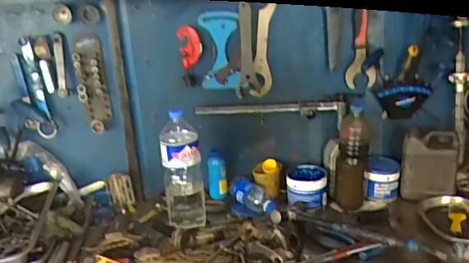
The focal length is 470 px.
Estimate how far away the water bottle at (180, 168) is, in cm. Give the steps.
Edge pixels: (175, 109), (189, 229)
Real size ≈ 29.9 cm
Apparent size = √((189 - 175)² + (229 - 109)²) = 121 px
Distance from the camera = focal length × real size / apparent size = 470 × 29.9 / 121 = 116.1 cm
